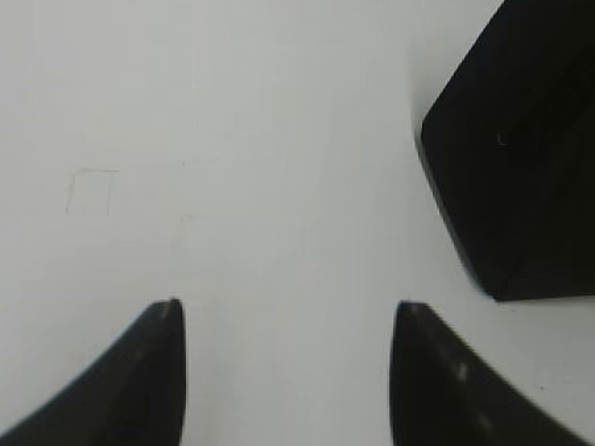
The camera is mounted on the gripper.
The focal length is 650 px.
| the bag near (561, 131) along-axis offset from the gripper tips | 231 millimetres |
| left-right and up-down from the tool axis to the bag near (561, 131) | right: 146 millimetres, then down: 27 millimetres |
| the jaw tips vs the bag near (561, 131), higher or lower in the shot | lower |
